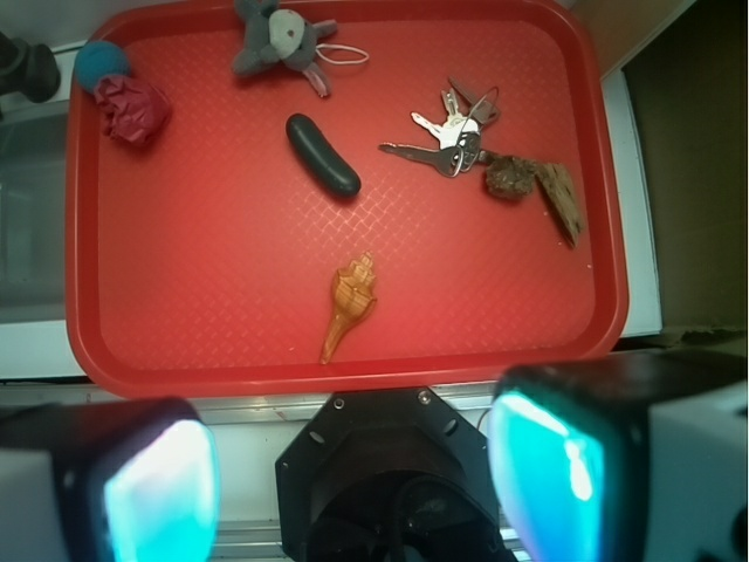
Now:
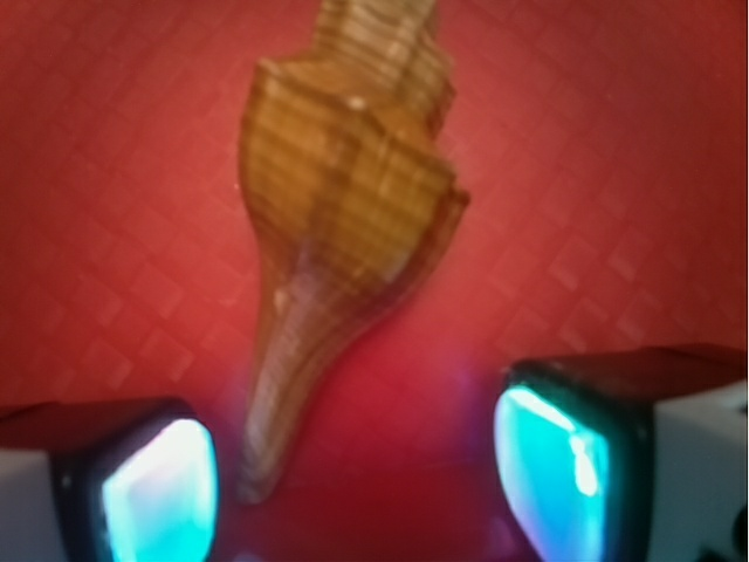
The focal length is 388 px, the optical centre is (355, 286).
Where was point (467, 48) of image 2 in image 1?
[384, 263]
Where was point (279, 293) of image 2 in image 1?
[333, 319]
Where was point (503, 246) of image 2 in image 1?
[387, 314]
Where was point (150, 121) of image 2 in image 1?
[302, 272]
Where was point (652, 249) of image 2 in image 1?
[427, 319]
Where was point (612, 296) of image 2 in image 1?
[414, 329]
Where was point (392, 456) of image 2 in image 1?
[353, 363]
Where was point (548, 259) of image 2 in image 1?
[398, 318]
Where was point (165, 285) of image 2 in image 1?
[302, 314]
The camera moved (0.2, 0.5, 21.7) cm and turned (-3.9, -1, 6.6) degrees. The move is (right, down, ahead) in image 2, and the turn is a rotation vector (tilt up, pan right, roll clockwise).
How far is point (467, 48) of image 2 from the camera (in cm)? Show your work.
Match in image 1: (384, 263)
Lens distortion: too large to triangulate
Depth ~ 7.0 cm
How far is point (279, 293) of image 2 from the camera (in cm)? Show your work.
Match in image 1: (333, 319)
Lens distortion: small
Corrected for the turn = (333, 319) rotated by (3.9, 1, -6.6) degrees = (342, 294)
Parallax in x = 342 - 279 = 63 px
Pixels from centre = 342 - 355 = -13 px
Depth = (focal length * move right - pixels from centre * move ahead) / parallax = (388 * 0.2 - (-13) * 21.7) / 63 = (77.6 - (-282.1)) / 63 = 359.7 / 63 = 5.7 cm
